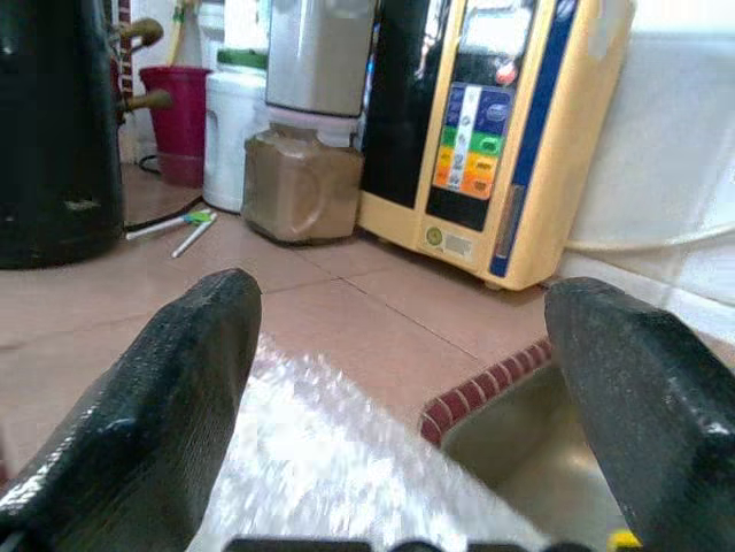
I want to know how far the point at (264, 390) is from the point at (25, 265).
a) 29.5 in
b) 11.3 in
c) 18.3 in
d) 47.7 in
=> b
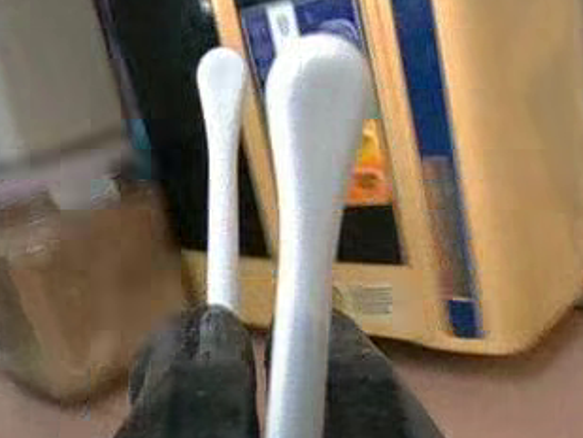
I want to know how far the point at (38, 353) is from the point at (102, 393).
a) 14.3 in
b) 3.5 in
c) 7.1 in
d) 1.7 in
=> d
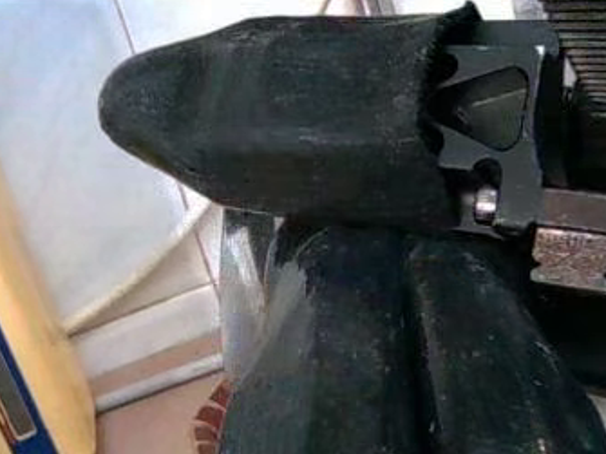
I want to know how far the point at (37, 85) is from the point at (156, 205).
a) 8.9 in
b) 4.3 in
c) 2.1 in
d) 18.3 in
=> b
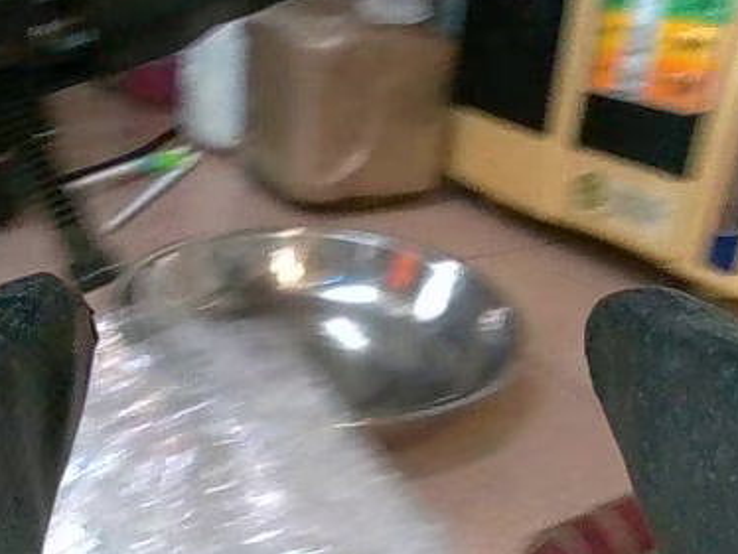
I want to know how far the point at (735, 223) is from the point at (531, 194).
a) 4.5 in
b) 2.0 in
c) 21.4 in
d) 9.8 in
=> a
